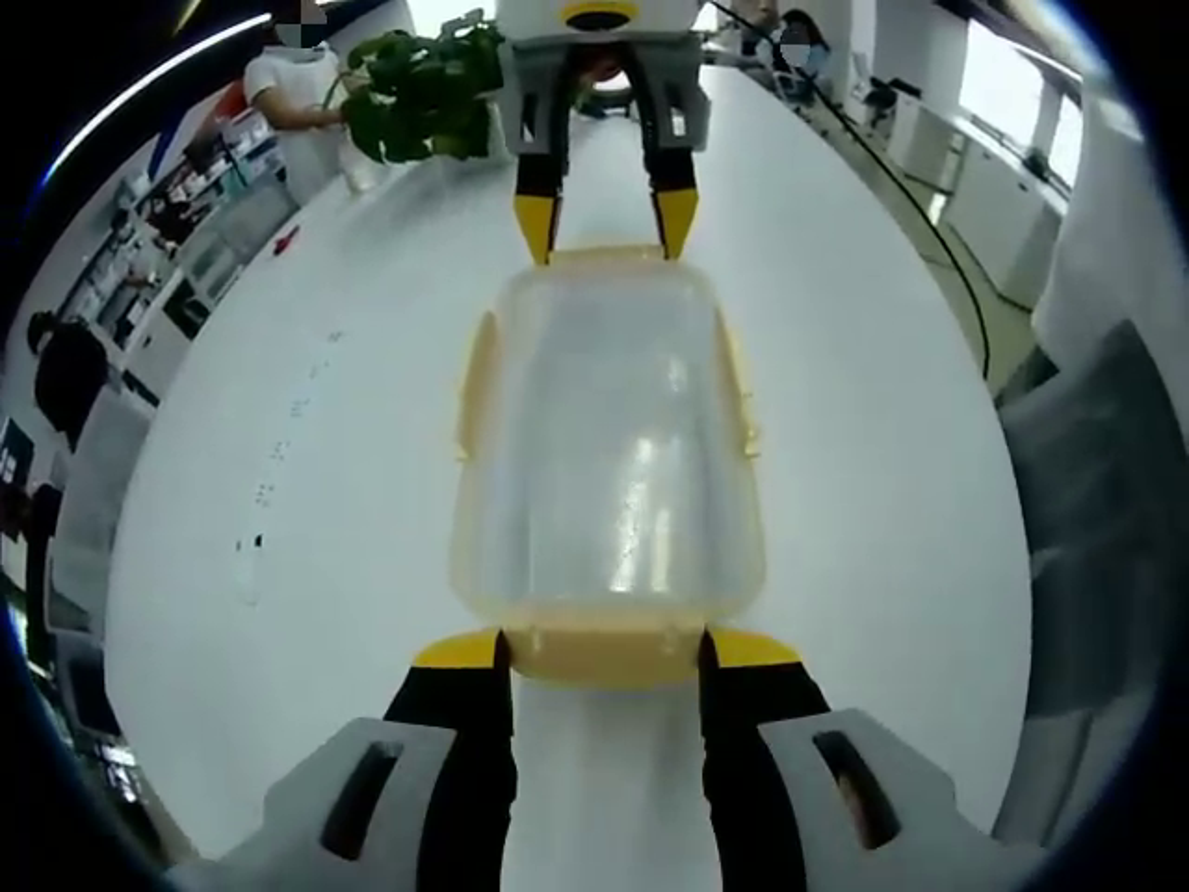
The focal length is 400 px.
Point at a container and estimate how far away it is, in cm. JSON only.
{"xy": [608, 537], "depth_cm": 18.1}
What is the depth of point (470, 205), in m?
0.402
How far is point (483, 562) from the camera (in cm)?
18.9
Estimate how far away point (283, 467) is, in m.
0.248
